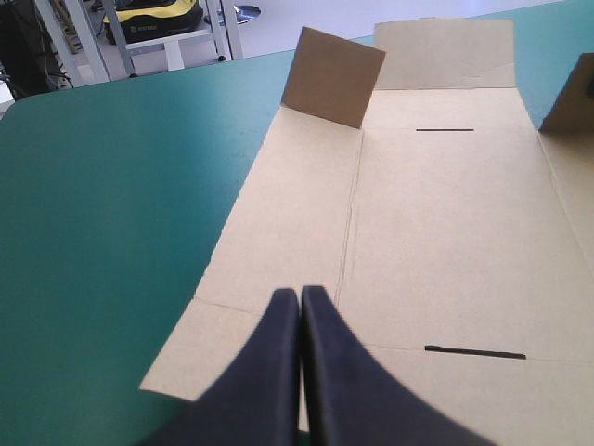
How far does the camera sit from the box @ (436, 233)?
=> 34.0 centimetres.
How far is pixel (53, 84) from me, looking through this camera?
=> 190.9 centimetres.
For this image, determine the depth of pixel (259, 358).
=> 8.3 centimetres.
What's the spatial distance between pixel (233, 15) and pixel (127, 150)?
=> 129.4 centimetres.
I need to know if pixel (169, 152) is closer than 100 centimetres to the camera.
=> Yep.
